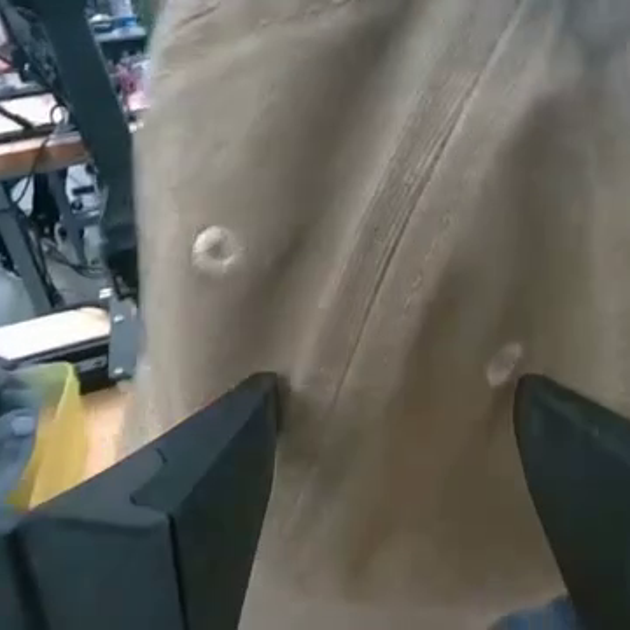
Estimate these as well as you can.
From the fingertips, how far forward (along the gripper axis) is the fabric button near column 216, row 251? 0.9 centimetres
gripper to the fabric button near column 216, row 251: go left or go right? Left
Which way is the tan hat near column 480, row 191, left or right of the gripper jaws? Right
